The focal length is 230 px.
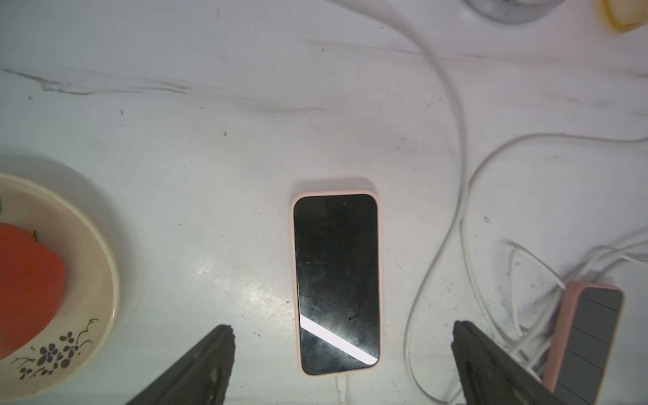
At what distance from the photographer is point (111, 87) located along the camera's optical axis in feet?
0.529

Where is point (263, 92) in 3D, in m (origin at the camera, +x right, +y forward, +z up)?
(-0.053, 0.176, 0.079)

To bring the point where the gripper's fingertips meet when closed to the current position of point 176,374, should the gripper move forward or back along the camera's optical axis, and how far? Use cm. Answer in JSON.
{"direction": "back", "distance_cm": 2.8}

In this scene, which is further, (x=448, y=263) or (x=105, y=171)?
(x=448, y=263)

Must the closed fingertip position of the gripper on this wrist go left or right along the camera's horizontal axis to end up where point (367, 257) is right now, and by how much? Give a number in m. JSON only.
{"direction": "right", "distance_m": 0.031}

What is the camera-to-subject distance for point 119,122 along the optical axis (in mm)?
164

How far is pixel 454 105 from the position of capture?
0.648ft

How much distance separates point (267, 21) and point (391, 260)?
0.209 metres

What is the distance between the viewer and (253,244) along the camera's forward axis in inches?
7.39

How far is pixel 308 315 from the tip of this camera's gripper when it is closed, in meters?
0.110

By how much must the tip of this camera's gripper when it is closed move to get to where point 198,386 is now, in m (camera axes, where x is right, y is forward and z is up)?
(-0.043, -0.022, -0.006)

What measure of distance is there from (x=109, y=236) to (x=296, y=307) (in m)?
0.154

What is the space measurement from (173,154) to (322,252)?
136 millimetres

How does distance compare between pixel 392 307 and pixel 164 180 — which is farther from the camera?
pixel 392 307

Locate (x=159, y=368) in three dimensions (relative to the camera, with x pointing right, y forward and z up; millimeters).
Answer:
(-145, 190, -130)

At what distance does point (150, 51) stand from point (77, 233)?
0.441 ft

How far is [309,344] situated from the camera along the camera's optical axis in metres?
0.198

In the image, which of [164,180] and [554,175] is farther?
[554,175]

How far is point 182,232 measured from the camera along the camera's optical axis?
0.179 m

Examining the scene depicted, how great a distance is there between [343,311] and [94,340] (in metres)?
0.193

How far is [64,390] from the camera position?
18.3cm

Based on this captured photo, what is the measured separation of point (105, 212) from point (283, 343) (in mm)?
172

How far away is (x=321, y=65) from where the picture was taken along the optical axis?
0.179 metres

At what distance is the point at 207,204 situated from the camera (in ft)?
0.587

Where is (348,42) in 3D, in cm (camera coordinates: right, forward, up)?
(1.4, 18.0, 11.9)
